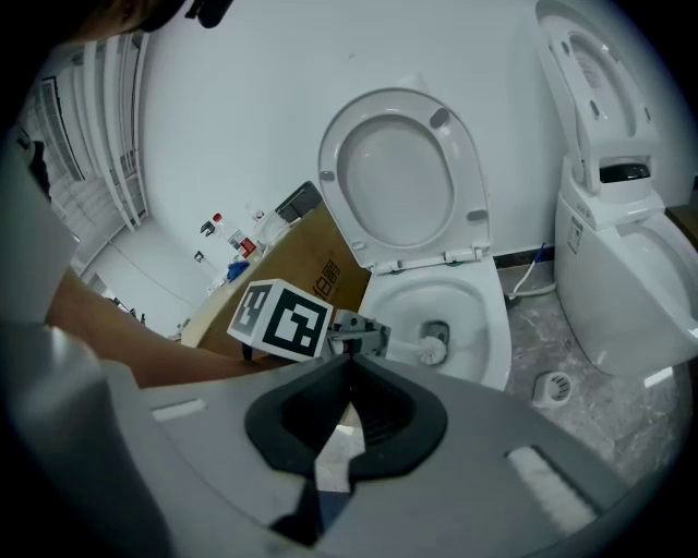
Input: Report the depth value at the spot at (208, 256). Reply in plain English.
Output: The estimated depth of the spot at (208, 256) from the camera is 189.2 cm.
Input: Is it the case that the spot at (219, 300) is closer to the camera than the spot at (334, 168)? Reply YES or NO.
Output: NO
Input: From the camera's point of view, how much farther is the spot at (410, 308) than the spot at (413, 377)? Reply in plain English.
Output: The difference in camera distance, the spot at (410, 308) minus the spot at (413, 377), is 41.0 cm.
Input: Quick one: depth of the spot at (420, 374)? Reply in plain English.
Output: The distance from the camera to the spot at (420, 374) comes out to 7.5 cm.
Input: How far from the camera would you say the spot at (297, 168) is? Reply in plain English.
Output: Relative to the camera, the spot at (297, 168) sits at a depth of 64.5 cm.
Input: Distance between the spot at (413, 377) and the spot at (410, 308) please
Reply in plain English.
Output: The spot at (413, 377) and the spot at (410, 308) are 44.0 cm apart.
